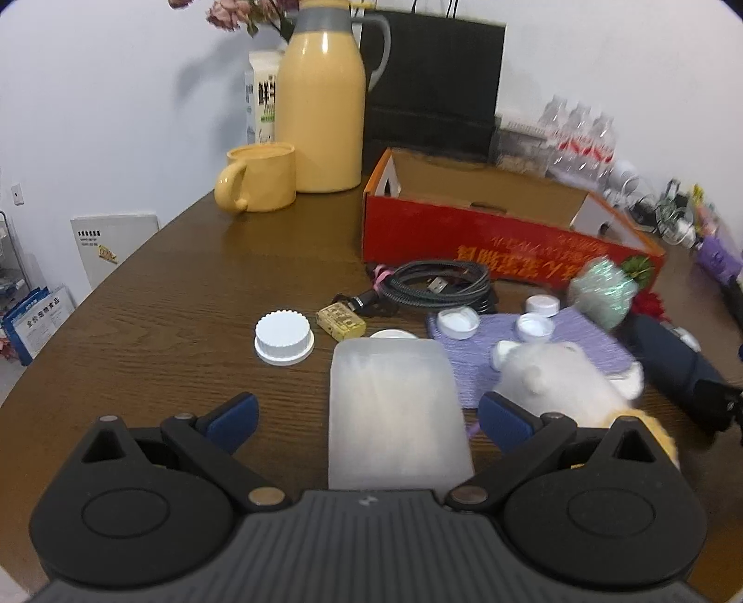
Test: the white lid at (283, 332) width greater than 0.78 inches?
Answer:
yes
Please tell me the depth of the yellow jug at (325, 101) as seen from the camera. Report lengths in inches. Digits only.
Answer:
16.4
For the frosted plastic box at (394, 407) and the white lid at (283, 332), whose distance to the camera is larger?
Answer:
white lid
